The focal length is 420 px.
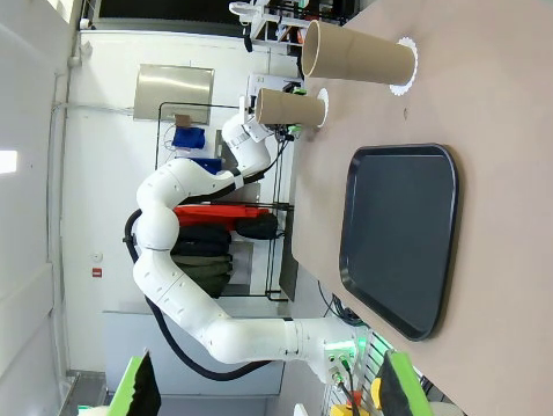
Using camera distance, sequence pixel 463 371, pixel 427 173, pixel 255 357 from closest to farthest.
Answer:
pixel 463 371
pixel 427 173
pixel 255 357

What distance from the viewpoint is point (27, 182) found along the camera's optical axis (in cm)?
319.2

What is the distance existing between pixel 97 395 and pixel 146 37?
402.1cm

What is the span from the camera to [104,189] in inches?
163.04

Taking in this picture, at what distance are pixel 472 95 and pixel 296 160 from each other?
779 millimetres

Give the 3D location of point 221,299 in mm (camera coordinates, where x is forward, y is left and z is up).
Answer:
(4290, 576, -956)

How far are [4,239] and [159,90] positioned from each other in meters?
2.196

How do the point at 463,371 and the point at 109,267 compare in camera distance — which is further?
the point at 109,267

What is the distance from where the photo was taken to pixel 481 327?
0.414 m

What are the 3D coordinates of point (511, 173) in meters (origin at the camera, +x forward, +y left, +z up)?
(0.392, -0.247, 0.041)

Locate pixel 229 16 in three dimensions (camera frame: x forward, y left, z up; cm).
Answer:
(432.3, 49.8, 213.8)

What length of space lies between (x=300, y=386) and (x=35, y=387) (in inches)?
101.89

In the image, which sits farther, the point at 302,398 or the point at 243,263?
the point at 243,263

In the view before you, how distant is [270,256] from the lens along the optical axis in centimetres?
447.2

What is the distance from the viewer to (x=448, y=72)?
507 millimetres

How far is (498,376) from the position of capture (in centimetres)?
37.5

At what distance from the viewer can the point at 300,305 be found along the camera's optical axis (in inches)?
155.37

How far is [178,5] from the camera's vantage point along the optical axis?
4.221 metres

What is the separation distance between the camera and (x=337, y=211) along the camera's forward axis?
2.896 ft

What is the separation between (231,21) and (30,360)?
4.048m

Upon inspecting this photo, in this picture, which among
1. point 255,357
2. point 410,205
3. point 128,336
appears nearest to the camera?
point 410,205

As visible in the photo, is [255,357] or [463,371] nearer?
[463,371]

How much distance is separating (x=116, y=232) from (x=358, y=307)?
3.927 m
